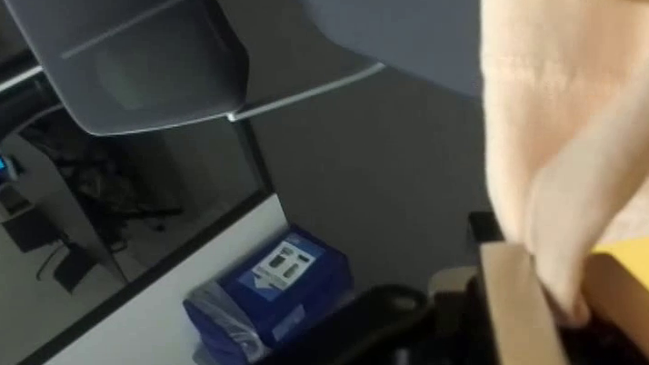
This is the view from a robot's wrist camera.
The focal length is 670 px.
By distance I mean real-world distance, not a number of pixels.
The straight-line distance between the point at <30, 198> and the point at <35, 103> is 81.0 cm.
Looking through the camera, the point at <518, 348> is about 9.6 cm away.
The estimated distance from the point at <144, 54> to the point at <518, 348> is 106.8 cm.
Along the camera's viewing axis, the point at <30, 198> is 546.4 cm out.
